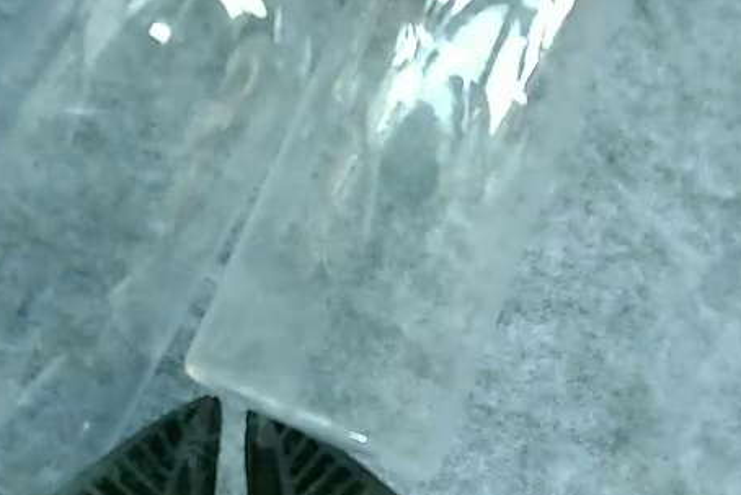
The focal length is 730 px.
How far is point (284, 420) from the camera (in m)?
0.13
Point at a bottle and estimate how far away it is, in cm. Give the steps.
Position in the image: (351, 317)
Opposite edges: (303, 102), (543, 205)
Apparent size = √((543 - 303)² + (205 - 102)²) = 261 px
True size ≈ 5.1 cm
Depth = focal length × true size / apparent size = 730 × 5.1 / 261 = 14.3 cm
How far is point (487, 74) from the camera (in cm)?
14.3
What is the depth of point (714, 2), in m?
0.15
